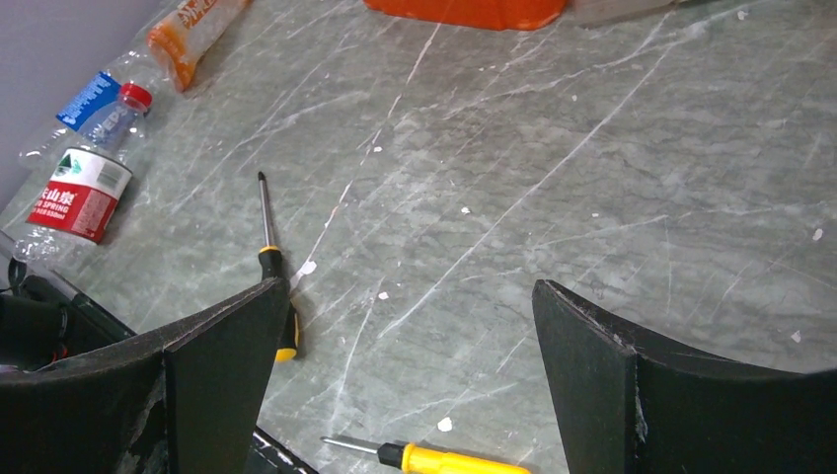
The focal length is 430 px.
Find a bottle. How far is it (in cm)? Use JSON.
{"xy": [74, 207], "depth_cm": 44.4}
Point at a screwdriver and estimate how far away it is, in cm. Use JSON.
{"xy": [408, 456], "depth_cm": 27.4}
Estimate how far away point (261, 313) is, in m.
0.13
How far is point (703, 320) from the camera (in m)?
0.26
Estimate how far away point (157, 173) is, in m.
0.50
